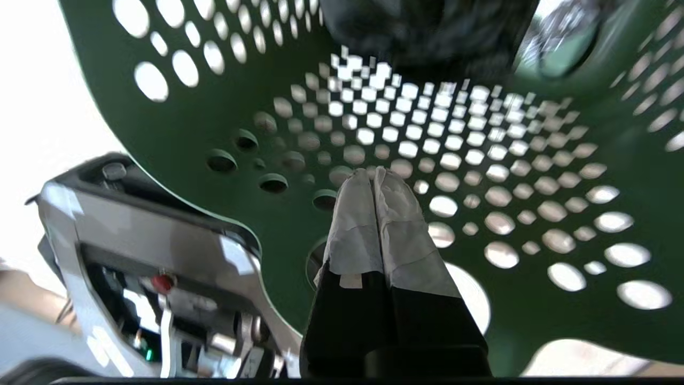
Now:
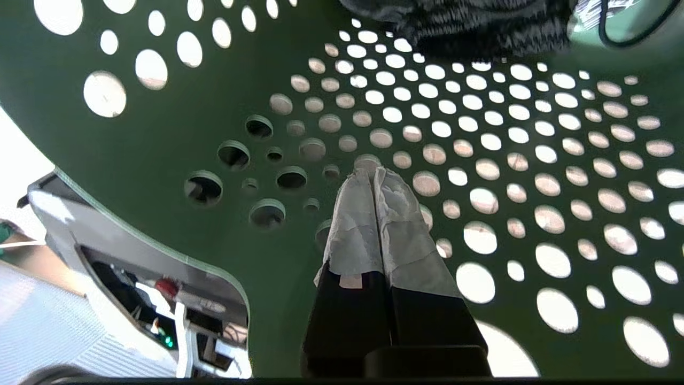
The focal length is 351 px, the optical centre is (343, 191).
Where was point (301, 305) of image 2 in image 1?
[303, 243]
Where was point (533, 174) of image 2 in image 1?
[487, 163]
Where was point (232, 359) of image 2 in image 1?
[215, 370]
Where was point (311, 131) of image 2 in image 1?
[309, 127]
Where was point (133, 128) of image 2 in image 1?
[171, 109]
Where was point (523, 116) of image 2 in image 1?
[481, 124]
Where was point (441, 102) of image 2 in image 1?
[415, 112]
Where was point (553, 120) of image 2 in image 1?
[504, 127]
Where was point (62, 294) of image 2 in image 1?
[30, 321]
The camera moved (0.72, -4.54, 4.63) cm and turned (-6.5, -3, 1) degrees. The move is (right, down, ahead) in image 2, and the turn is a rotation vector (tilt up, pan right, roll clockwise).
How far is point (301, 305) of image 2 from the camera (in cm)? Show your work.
Match in image 1: (303, 243)
Lens distortion: small
Corrected for the turn = (303, 243) rotated by (6.5, 3, -1) degrees = (322, 203)
Parallax in y = 203 - 305 = -102 px
Pixels from centre = 203 - 191 = 12 px
Depth = (focal length * move down - pixels from centre * move ahead) / parallax = (351 * (-4.54) - 12 * 4.63) / (-102) = (-1593.54 - 55.56) / (-102) = -1649.1 / (-102) = 16.2 cm
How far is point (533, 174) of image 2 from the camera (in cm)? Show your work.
Match in image 1: (487, 163)
Lens distortion: small
Corrected for the turn = (487, 163) rotated by (6.5, 3, -1) degrees = (511, 118)
Parallax in y = 118 - 174 = -56 px
Pixels from centre = 118 - 191 = -73 px
Depth = (focal length * move down - pixels from centre * move ahead) / parallax = (351 * (-4.54) - (-73) * 4.63) / (-56) = (-1593.54 - (-337.99)) / (-56) = -1255.55 / (-56) = 22.4 cm
